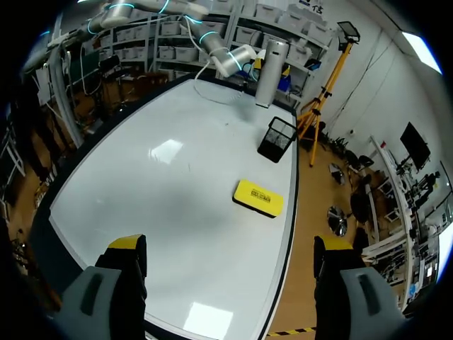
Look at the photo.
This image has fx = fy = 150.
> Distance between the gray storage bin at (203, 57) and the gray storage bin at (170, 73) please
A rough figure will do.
0.64 m
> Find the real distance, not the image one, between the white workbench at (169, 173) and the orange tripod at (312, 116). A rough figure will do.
1.86 m
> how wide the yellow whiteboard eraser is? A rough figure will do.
0.05 m
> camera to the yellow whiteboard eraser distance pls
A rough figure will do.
0.31 m
